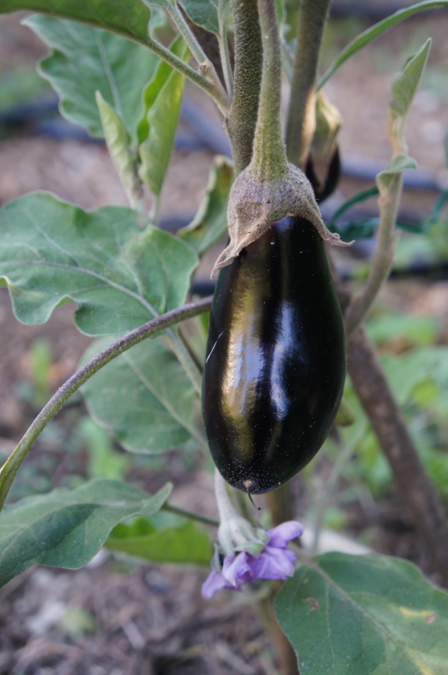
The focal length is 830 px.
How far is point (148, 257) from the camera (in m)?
0.493
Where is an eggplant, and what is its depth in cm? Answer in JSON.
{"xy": [273, 357], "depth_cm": 37.2}
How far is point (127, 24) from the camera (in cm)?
40.6
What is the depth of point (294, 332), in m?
0.371
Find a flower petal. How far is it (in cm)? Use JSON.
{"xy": [272, 564], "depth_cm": 42.2}
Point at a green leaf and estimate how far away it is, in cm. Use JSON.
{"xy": [161, 129], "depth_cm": 49.5}
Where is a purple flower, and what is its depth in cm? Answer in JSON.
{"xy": [257, 565], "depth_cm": 42.3}
